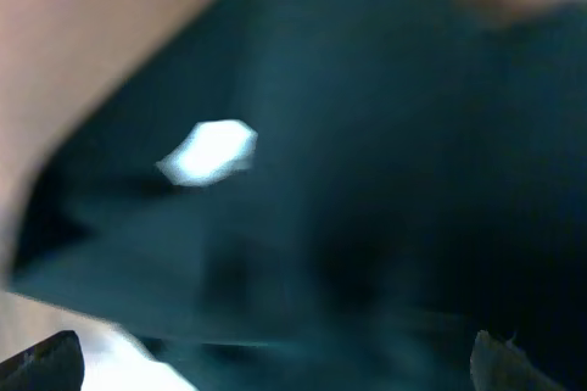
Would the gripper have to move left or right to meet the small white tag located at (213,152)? Left, judging by the image.
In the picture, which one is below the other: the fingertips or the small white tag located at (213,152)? In the picture, the fingertips are below the small white tag located at (213,152).
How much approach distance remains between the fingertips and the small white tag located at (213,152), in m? Looks like 0.137 m.
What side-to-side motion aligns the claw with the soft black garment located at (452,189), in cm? 7.8 cm to the right or so.
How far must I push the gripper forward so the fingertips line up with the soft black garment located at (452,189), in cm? Roughly 9.2 cm ahead of the tips.
